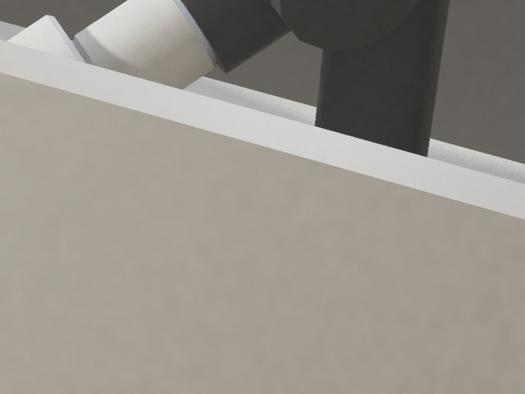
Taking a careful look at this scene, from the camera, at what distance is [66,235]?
673 millimetres

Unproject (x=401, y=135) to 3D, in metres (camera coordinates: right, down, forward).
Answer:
(0.067, -0.029, 0.925)

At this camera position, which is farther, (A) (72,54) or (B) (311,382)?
(A) (72,54)

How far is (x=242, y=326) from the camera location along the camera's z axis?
665mm

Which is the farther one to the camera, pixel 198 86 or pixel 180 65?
pixel 198 86

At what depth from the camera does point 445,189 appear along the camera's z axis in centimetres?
61.3

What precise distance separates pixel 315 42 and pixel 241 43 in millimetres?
33

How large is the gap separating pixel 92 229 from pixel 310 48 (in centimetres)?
287.8

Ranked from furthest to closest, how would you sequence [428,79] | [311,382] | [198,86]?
[198,86] → [428,79] → [311,382]

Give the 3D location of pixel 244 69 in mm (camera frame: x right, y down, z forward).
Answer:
(-33, -227, 3442)

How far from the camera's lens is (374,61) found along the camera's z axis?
90.1 cm

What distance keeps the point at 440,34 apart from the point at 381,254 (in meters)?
0.298

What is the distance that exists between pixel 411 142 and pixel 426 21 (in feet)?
0.217

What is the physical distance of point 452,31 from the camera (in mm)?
3636

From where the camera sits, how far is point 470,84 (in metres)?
3.475

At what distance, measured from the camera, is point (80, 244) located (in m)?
0.672

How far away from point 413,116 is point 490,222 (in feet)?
1.042

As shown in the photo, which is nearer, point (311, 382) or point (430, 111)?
point (311, 382)

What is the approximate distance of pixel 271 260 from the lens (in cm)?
64.6

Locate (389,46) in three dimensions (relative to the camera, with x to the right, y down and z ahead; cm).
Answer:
(5.9, -7.0, 89.6)

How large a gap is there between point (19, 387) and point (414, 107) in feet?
0.929

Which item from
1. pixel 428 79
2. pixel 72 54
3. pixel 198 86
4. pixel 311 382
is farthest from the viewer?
pixel 198 86

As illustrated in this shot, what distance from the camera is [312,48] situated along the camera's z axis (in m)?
3.531
